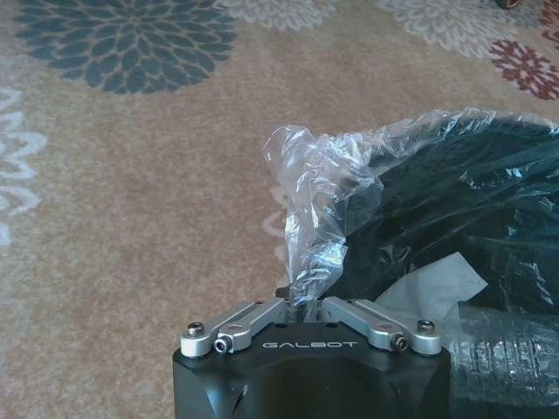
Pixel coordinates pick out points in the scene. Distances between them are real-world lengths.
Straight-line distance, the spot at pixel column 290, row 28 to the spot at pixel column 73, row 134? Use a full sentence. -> The distance separating the spot at pixel column 290, row 28 and the spot at pixel column 73, row 134 is roughly 48.8 cm.
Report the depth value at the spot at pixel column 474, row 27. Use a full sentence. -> From where the picture was taken, the spot at pixel column 474, row 27 is about 91.2 cm away.
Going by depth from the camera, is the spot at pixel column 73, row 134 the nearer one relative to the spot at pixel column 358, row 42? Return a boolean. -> true
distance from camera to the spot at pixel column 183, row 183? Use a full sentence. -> Seen from the camera, the spot at pixel column 183, row 183 lies at a depth of 50.6 cm.
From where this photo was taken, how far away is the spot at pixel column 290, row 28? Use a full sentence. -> Along the camera's viewing axis, the spot at pixel column 290, row 28 is 73.5 cm out.
